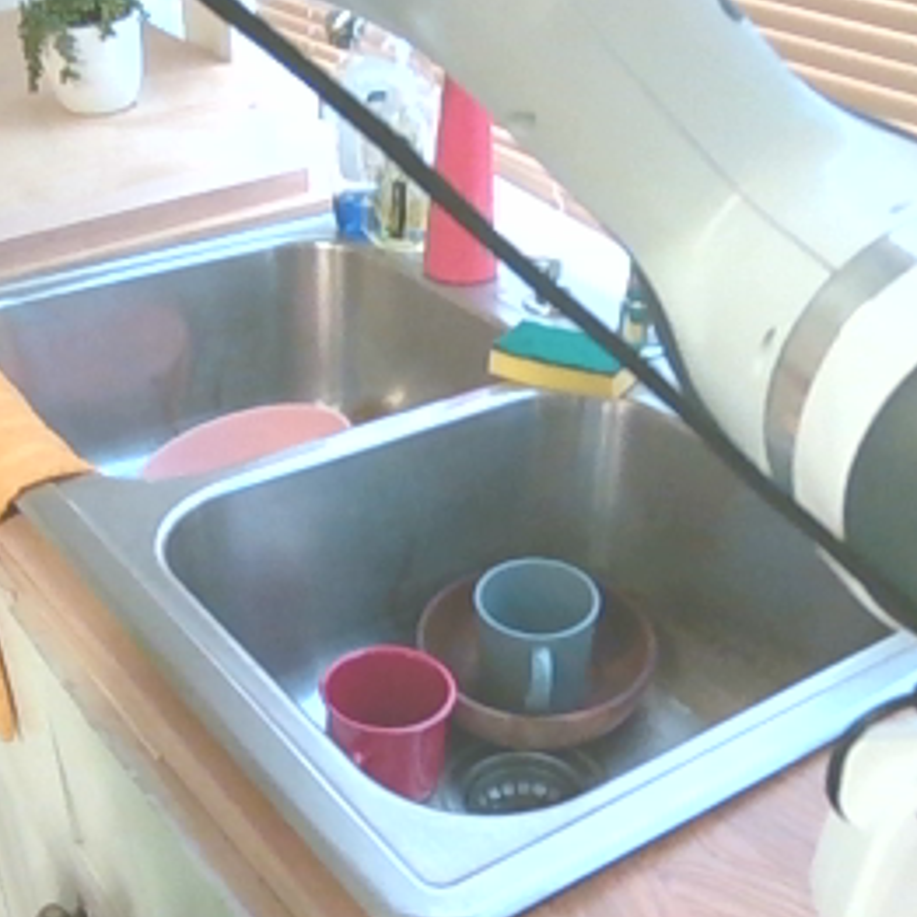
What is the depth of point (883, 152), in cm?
35.5
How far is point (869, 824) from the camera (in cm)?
38.7
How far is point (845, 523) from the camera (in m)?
0.298
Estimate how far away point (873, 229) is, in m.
0.321
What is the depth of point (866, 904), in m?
0.396
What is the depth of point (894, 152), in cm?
35.5
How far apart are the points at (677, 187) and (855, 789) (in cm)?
17.3
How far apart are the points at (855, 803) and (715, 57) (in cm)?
20.5
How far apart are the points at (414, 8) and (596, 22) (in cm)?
5.0
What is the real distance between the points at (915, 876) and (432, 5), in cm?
26.3
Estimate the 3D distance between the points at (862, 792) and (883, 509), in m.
0.128
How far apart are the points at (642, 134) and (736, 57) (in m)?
0.030
